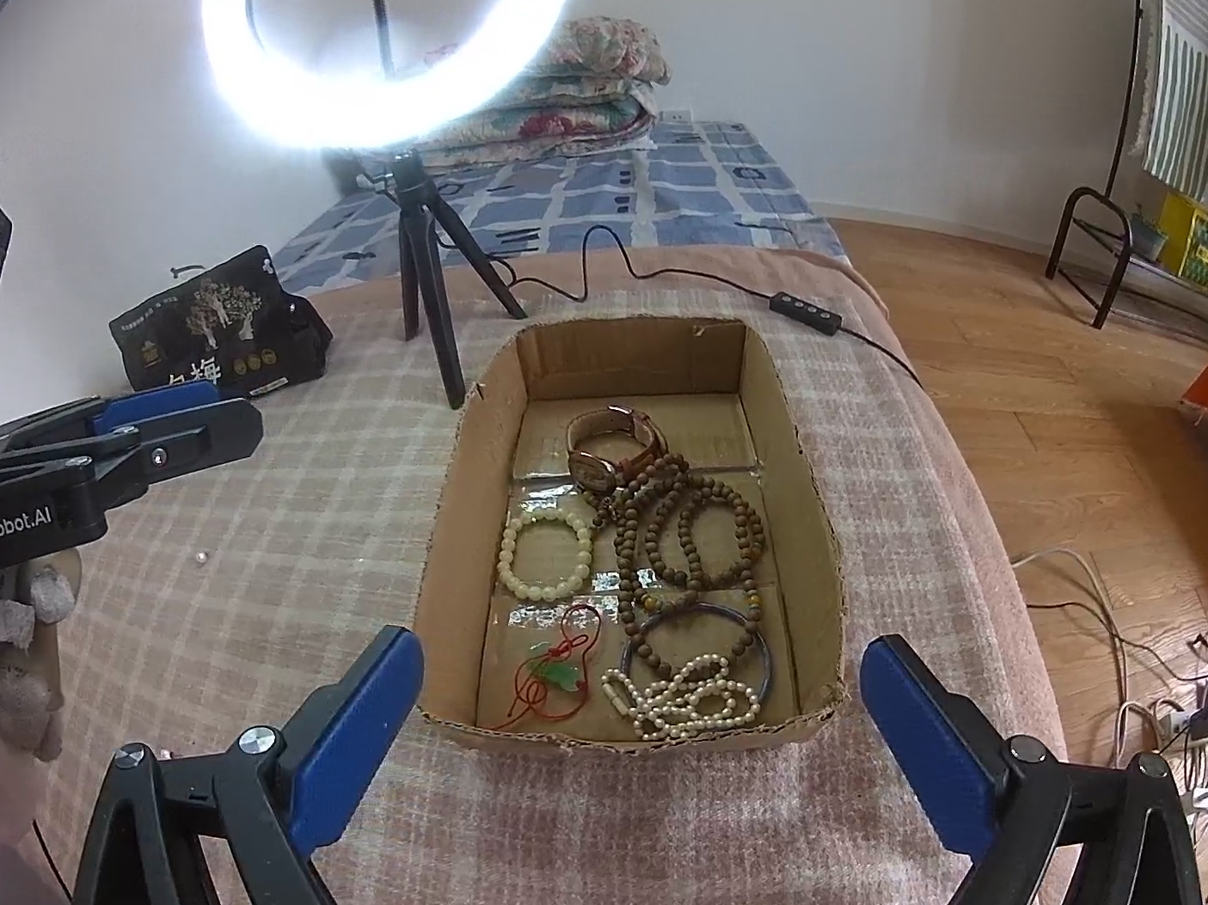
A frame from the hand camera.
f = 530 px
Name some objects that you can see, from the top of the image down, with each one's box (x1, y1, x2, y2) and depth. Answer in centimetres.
- black plastic bag: [109, 246, 332, 396]; 37.7 cm
- cardboard box: [414, 317, 845, 753]; 37.3 cm
- brown wristwatch: [567, 405, 666, 495]; 30.7 cm
- brown wooden bead necklace: [593, 454, 765, 679]; 31.4 cm
- red string necklace: [494, 602, 603, 731]; 23.8 cm
- white pearl necklace: [602, 654, 761, 741]; 22.1 cm

